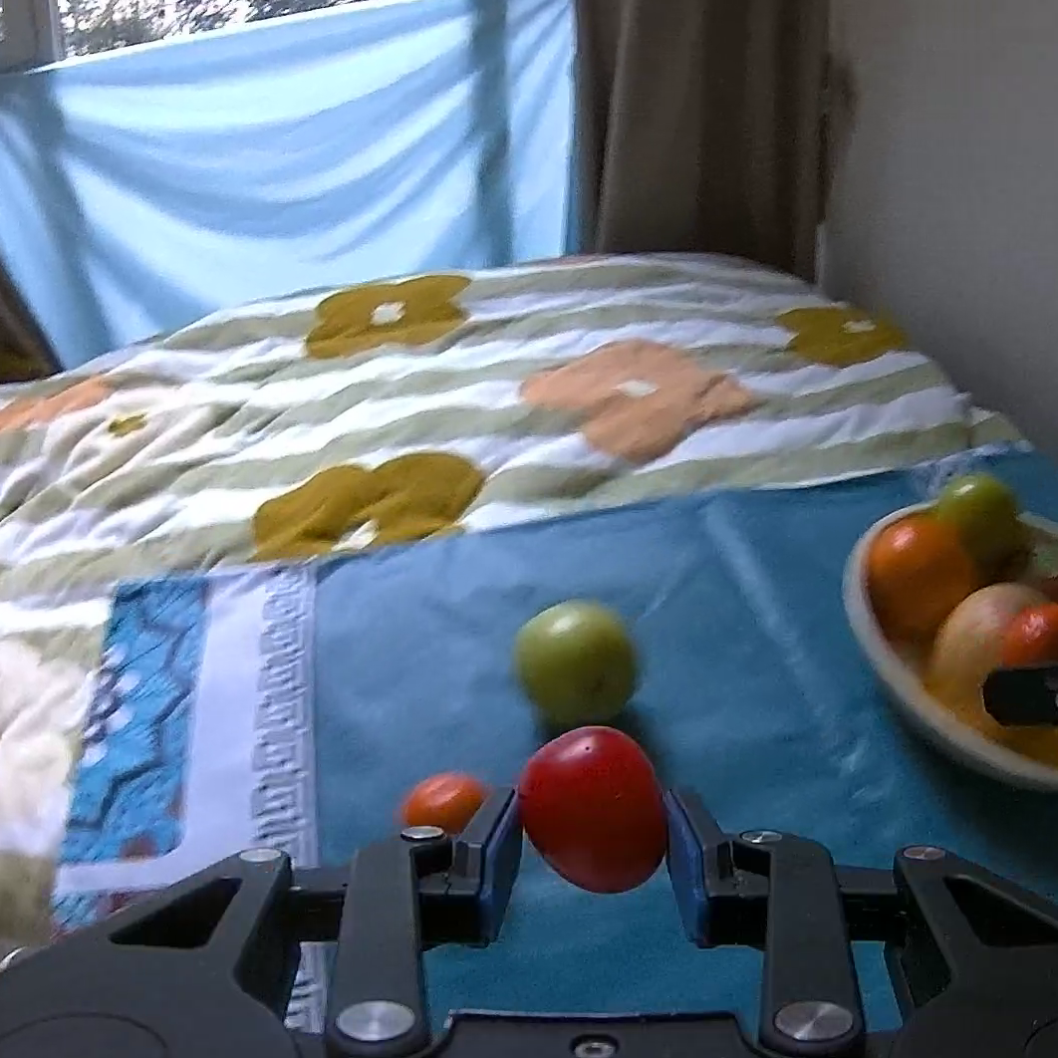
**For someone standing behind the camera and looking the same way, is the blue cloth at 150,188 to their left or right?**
left

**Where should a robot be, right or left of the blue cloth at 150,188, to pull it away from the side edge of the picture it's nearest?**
right

